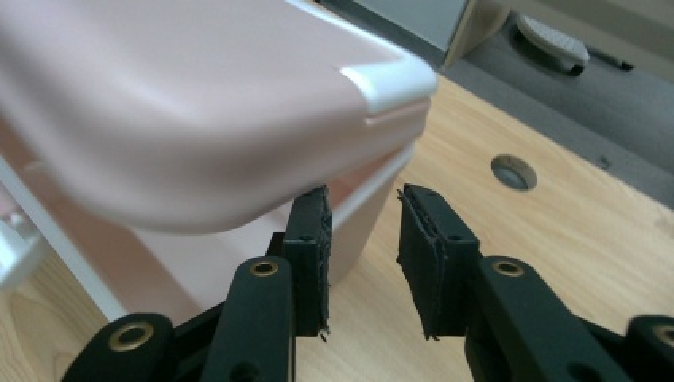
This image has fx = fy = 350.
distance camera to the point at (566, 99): 1.5 m
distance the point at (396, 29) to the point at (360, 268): 1.6 m
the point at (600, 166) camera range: 1.3 m
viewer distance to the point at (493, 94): 1.5 m
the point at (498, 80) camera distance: 1.5 m
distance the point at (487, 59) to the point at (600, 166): 0.7 m
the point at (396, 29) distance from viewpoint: 1.6 m
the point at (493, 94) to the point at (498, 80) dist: 0.1 m
